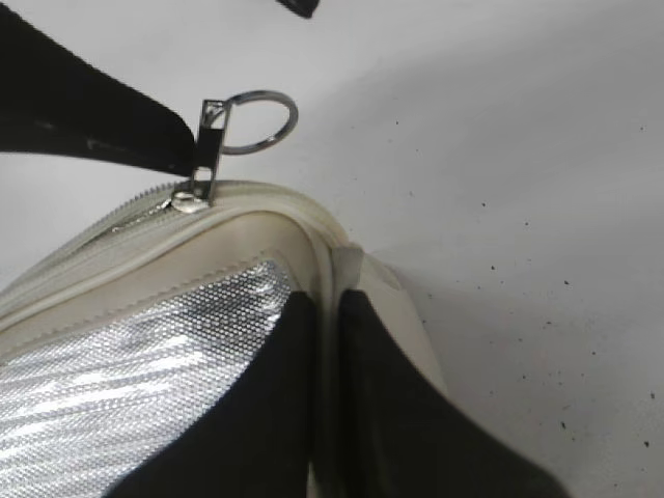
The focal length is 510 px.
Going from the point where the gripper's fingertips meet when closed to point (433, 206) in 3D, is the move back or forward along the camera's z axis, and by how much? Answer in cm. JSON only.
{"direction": "forward", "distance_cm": 11.8}

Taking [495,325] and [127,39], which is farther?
[127,39]

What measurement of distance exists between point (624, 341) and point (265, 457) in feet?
0.634

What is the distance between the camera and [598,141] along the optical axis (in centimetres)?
22.3

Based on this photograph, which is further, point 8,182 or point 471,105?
point 8,182

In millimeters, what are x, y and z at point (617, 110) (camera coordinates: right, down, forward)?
(123, -52, 222)

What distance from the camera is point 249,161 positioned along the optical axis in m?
0.269

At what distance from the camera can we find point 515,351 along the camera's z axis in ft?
0.720

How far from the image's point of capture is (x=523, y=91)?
0.235 meters

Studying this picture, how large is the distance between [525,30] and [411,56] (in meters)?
0.053

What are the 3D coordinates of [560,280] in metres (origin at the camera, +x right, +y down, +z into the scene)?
(0.097, 0.022, 0.219)

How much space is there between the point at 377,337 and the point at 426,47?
0.194m

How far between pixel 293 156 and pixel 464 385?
137 millimetres

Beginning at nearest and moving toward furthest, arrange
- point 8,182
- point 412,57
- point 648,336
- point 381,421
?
1. point 381,421
2. point 648,336
3. point 412,57
4. point 8,182

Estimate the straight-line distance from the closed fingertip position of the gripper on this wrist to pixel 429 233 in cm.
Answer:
12.7

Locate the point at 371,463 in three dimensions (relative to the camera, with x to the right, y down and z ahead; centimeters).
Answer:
(0.4, 2.8, 6.1)

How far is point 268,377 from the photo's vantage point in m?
0.083

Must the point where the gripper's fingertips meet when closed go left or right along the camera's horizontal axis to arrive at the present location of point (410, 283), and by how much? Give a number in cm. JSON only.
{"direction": "right", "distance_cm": 3.7}

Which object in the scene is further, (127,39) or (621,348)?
(127,39)

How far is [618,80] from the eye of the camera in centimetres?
22.4

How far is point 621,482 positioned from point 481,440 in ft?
0.589

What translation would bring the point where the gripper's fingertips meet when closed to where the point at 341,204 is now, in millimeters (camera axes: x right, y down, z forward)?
(5, -38, 131)

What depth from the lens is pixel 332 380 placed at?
0.101m

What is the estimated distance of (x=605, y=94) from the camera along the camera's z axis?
225 millimetres

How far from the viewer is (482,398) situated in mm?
221

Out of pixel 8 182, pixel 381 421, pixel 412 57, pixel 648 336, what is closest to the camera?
pixel 381 421
